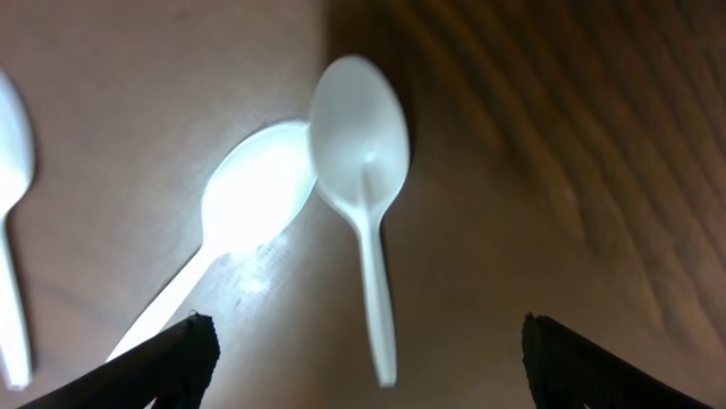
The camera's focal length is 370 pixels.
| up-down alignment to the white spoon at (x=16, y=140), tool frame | 3.1 centimeters up. |
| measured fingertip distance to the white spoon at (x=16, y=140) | 15.9 centimeters. |
